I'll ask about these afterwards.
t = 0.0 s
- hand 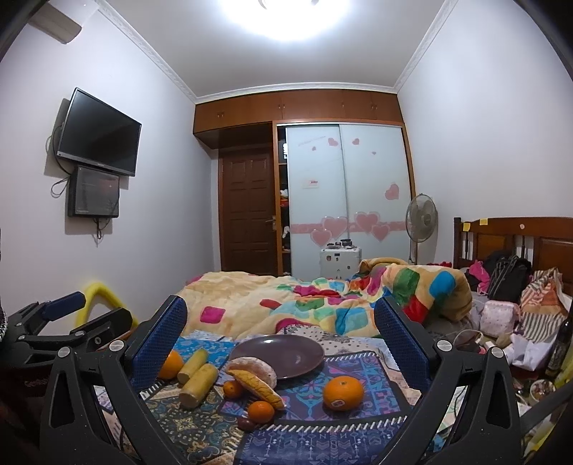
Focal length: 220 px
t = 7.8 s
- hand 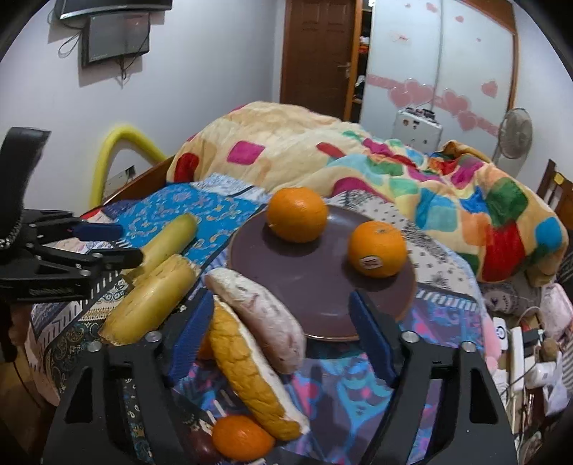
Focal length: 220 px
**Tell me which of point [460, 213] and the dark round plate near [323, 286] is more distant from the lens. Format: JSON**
{"value": "point [460, 213]"}

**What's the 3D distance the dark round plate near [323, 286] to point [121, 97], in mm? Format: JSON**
{"value_mm": 1347}

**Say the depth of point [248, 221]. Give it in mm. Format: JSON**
{"value_mm": 253}

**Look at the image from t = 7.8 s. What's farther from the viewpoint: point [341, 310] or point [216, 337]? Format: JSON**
{"value": "point [341, 310]"}

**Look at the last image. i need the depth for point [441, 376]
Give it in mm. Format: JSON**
{"value_mm": 52}

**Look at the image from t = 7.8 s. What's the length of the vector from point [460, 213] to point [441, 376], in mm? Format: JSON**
{"value_mm": 533}

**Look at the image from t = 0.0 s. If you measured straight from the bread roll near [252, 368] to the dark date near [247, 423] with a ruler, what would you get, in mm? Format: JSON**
{"value_mm": 113}

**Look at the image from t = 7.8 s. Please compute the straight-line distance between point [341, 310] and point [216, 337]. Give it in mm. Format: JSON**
{"value_mm": 113}

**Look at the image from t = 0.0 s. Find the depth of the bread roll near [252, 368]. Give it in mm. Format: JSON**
{"value_mm": 325}

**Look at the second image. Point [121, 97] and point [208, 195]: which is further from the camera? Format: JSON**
{"value": "point [121, 97]"}

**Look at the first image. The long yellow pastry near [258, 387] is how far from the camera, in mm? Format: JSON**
{"value_mm": 263}

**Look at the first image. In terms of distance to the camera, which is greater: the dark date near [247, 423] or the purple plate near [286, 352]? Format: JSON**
{"value": "purple plate"}

